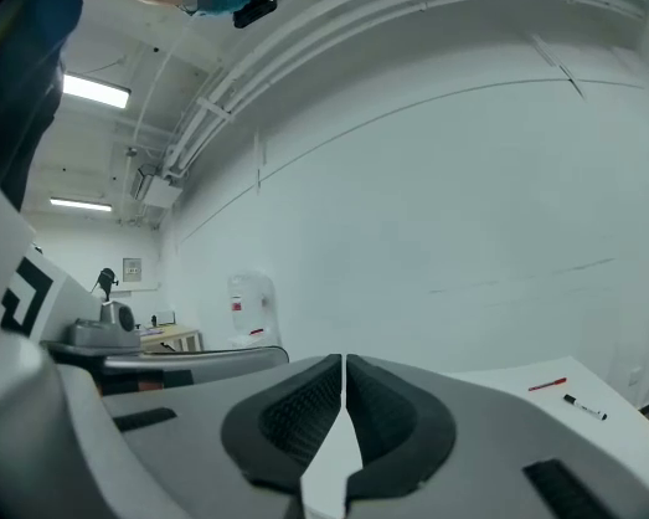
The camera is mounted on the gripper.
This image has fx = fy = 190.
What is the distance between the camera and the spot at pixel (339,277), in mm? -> 1120 mm
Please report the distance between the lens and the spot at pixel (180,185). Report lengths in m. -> 2.529 m
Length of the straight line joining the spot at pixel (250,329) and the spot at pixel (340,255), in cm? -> 87.4 cm
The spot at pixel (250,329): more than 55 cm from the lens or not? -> Yes
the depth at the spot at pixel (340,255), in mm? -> 1121 mm
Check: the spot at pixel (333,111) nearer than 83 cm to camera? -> No
